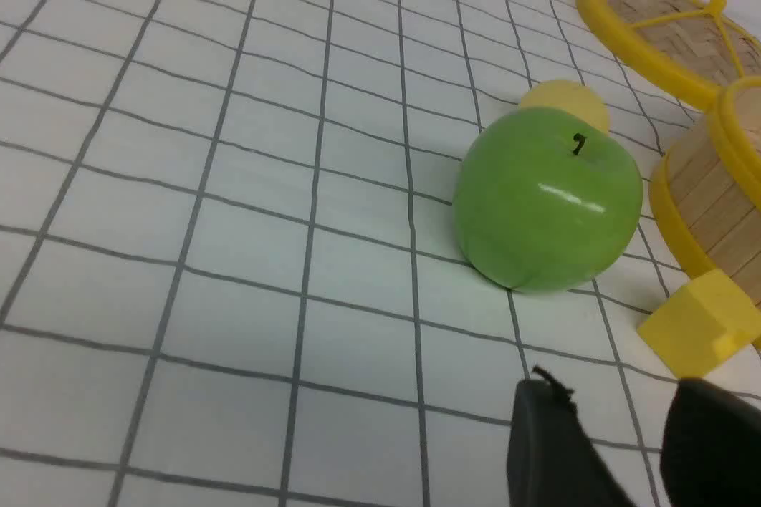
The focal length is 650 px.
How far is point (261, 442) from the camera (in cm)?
20.4
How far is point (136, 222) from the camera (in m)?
0.244
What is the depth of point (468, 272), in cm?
29.1
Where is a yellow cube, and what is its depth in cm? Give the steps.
Location: (709, 321)
Endpoints: (664, 362), (743, 292)
Span in pixels = √((743 - 664)² + (362 - 292)²) = 106 px
True span ≈ 4.7 cm
Distance = focal length · true span / span in pixels = 650 · 4.7 / 106 = 28.8 cm
